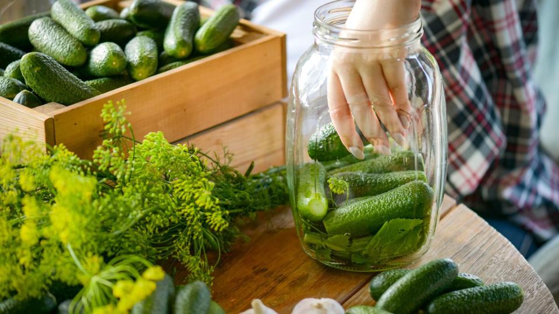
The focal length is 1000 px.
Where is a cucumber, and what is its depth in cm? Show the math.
Location: (381, 210)
Opposite edges: (325, 227), (432, 193)
Apparent size = sqrt((432 - 325)^2 + (227 - 193)^2) = 112 px
True size: about 10.0 cm
Depth = focal length * true size / apparent size = 1000 * 10.0 / 112 = 89.3 cm
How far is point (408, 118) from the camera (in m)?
0.90
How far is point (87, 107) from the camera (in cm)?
94.5
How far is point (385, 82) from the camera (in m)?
0.87
